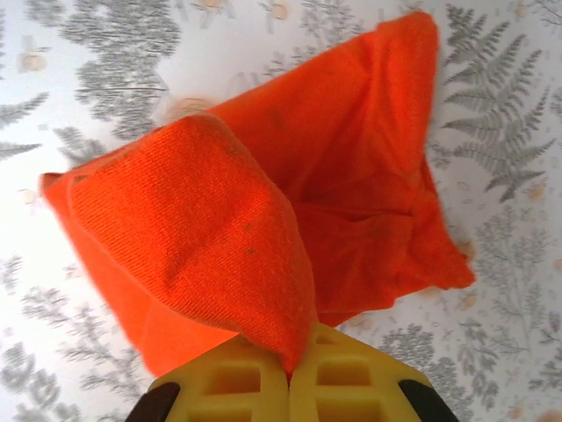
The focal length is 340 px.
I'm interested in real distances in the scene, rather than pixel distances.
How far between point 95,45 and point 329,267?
0.191 meters

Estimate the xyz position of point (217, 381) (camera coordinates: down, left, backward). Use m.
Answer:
(0.034, 0.013, -0.069)

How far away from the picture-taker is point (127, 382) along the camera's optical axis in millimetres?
228

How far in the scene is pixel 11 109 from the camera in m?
0.183

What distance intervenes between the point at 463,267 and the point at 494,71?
148mm

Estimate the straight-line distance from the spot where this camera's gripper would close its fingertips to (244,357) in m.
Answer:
0.024

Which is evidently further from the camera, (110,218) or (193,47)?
(193,47)

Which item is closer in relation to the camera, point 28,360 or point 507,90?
point 28,360

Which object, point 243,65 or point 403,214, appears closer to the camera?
point 243,65

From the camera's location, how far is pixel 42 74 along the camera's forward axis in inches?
7.23

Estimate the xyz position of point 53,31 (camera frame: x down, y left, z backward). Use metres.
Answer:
(-0.096, 0.123, -0.181)

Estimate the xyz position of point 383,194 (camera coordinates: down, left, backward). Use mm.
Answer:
(-11, -67, -229)

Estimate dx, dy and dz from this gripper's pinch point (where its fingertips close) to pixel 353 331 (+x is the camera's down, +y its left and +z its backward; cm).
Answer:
(5.8, -5.3, -17.3)

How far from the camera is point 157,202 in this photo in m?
0.066

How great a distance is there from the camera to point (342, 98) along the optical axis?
20.7 centimetres

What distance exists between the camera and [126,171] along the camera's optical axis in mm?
65

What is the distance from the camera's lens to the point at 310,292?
0.266 ft

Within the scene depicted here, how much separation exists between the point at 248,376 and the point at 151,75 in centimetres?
18.3

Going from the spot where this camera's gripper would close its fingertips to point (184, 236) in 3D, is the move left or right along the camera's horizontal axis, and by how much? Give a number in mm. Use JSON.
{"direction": "left", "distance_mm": 21}

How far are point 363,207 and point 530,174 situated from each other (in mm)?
163

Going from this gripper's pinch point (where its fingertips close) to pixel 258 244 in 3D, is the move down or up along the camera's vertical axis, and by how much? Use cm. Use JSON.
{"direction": "up", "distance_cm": 2.8}

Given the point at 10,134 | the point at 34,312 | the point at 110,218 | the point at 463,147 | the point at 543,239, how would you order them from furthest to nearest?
the point at 543,239 > the point at 463,147 > the point at 34,312 > the point at 10,134 > the point at 110,218

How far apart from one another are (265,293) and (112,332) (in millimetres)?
193

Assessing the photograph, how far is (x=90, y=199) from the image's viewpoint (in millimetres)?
64

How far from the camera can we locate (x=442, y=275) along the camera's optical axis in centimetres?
24.7

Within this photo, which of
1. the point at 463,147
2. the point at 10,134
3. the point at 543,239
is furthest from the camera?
the point at 543,239

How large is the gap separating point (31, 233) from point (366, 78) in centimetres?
21.8
